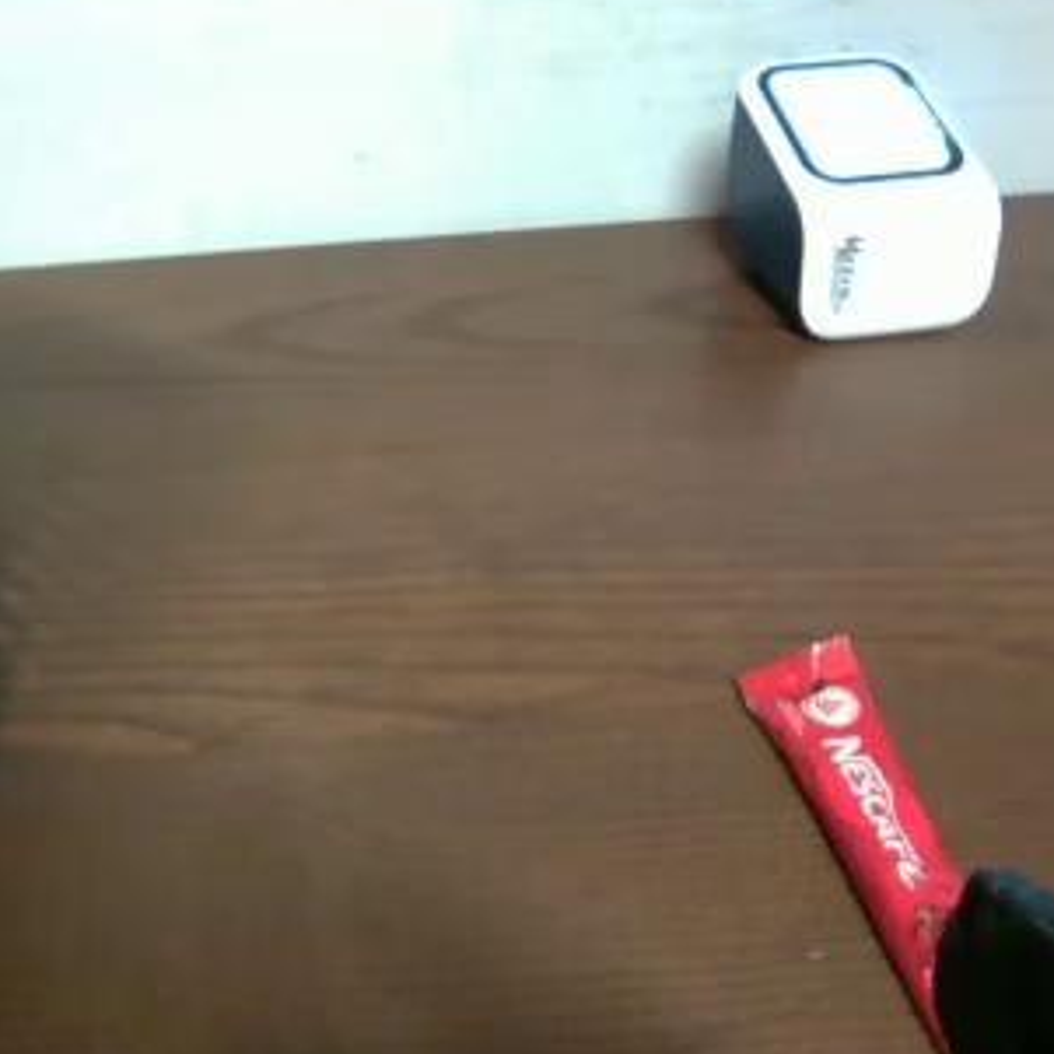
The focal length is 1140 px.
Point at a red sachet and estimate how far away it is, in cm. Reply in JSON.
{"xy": [807, 695], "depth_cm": 31.3}
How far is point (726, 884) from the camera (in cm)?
28.1
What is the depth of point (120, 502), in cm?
42.0
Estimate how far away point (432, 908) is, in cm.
27.8
